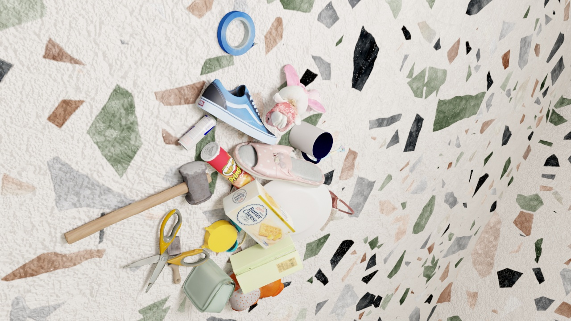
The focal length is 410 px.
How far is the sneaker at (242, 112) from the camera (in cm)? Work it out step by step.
Opposite edges: (200, 95), (277, 138)
Physical size across the view ≈ 20.8 cm
Apparent size = √((277 − 200)² + (138 − 95)²) = 88 px
Depth = focal length × physical size ÷ apparent size = 410 × 20.8 ÷ 88 = 96.9 cm
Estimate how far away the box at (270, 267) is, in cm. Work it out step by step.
Opposite edges: (235, 275), (296, 249)
Physical size across the view ≈ 18.6 cm
Apparent size = √((296 − 235)² + (275 − 249)²) = 66 px
Depth = focal length × physical size ÷ apparent size = 410 × 18.6 ÷ 66 = 115.5 cm
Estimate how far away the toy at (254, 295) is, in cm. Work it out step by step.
Opposite edges: (232, 292), (280, 292)
Physical size across the view ≈ 14.4 cm
Apparent size = 280 − 232 = 48 px
Depth = focal length × physical size ÷ apparent size = 410 × 14.4 ÷ 48 = 123.0 cm
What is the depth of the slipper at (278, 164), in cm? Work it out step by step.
Opposite edges: (233, 156), (321, 170)
Physical size across the view ≈ 23.1 cm
Apparent size = √((321 − 233)² + (170 − 156)²) = 89 px
Depth = focal length × physical size ÷ apparent size = 410 × 23.1 ÷ 89 = 106.4 cm
